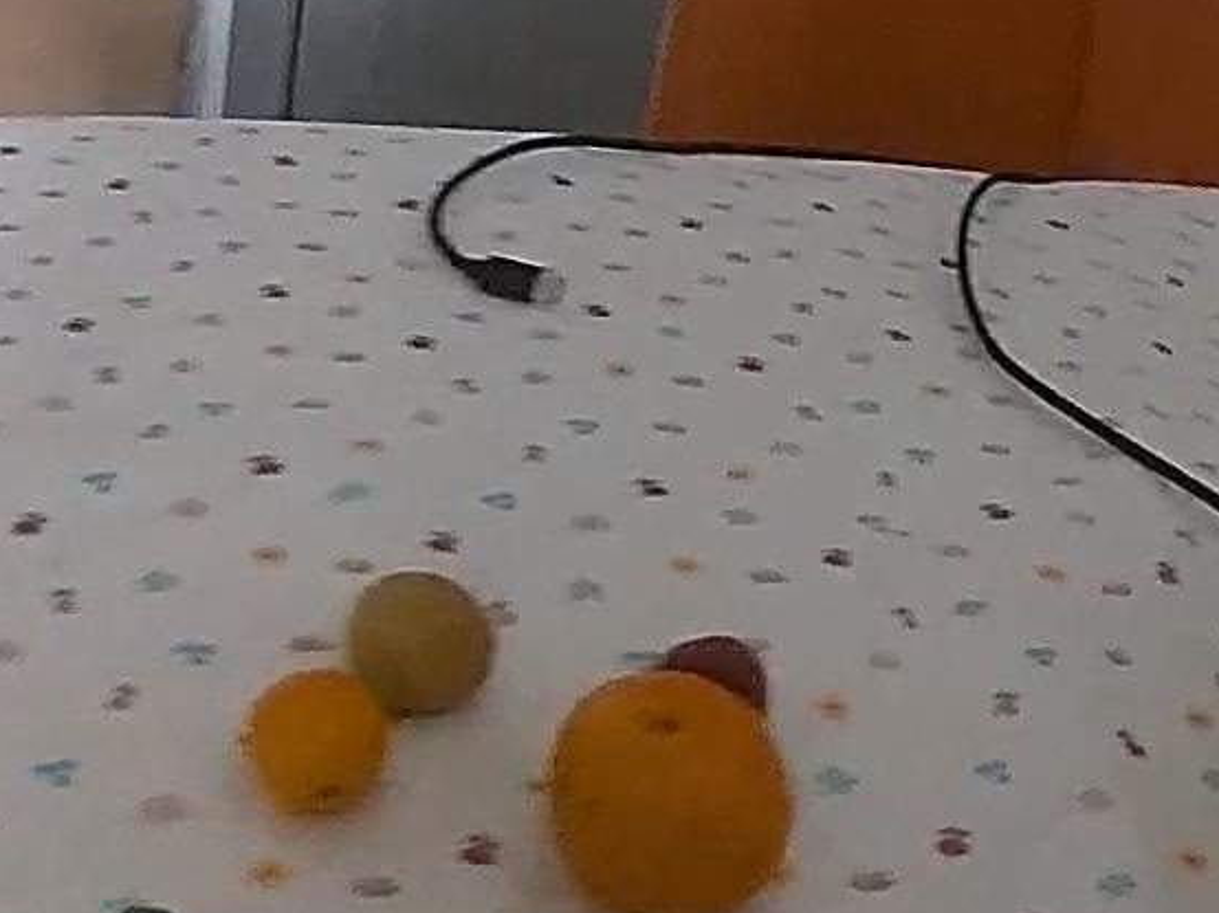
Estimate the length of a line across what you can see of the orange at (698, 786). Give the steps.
Physical span: about 3.8 cm
Endpoints: (557, 843), (777, 755)
Apparent span = sqrt((777 - 557)^2 + (843 - 755)^2) = 237 px
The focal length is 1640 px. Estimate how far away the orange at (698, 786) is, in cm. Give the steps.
Distance from the camera = focal length * physical span / apparent span = 1640 * 3.8 / 237 = 26.3 cm
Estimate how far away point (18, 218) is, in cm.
42.3
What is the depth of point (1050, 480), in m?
0.409
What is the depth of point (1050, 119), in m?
0.781
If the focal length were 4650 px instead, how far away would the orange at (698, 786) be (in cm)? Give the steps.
Distance from the camera = focal length * physical span / apparent span = 4650 * 3.8 / 237 = 74.6 cm
